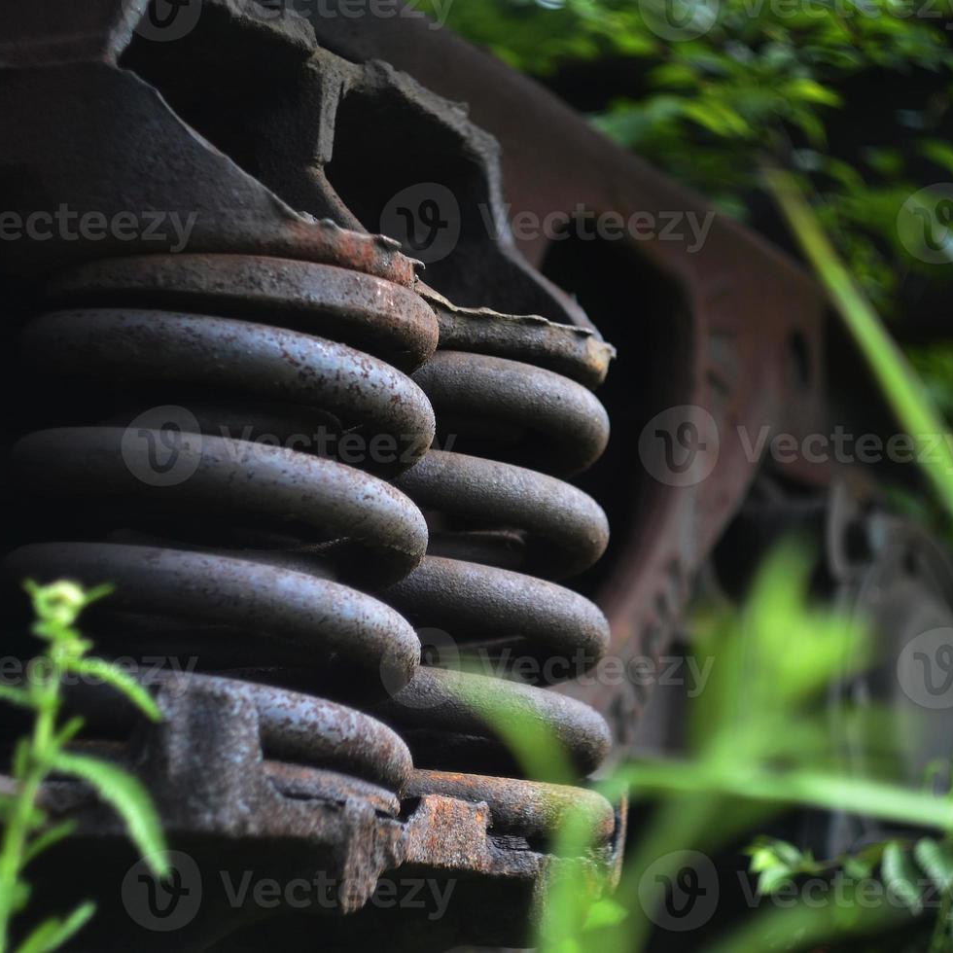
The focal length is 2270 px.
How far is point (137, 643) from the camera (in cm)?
105.7
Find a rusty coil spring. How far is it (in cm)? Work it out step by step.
Pixel: (233, 462)
Edges: (121, 260), (398, 778)
Size in pixels = √((398 − 121)² + (778 − 260)²) = 587 px
Real size ≈ 27.4 cm
Depth = focal length × real size ÷ size in pixels = 2270 × 27.4 ÷ 587 = 106.0 cm
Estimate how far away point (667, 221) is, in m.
1.735
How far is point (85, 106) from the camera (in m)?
1.064
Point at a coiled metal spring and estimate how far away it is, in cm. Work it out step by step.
Pixel: (507, 540)
Edges: (498, 773), (515, 320)
Size in pixels = √((515 − 498)² + (773 − 320)²) = 453 px
Real size ≈ 24.2 cm
Depth = focal length × real size ÷ size in pixels = 2270 × 24.2 ÷ 453 = 121.3 cm
